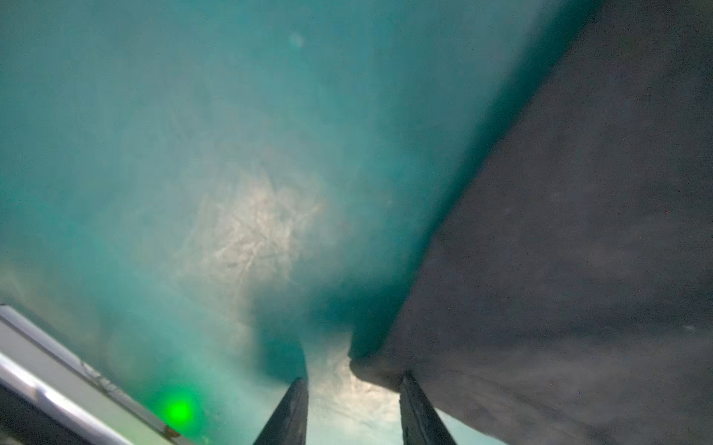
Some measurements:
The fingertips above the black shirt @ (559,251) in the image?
no
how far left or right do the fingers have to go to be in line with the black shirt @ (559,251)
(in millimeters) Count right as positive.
67
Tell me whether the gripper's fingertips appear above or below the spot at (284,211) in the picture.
below
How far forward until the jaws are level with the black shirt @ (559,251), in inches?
0.2
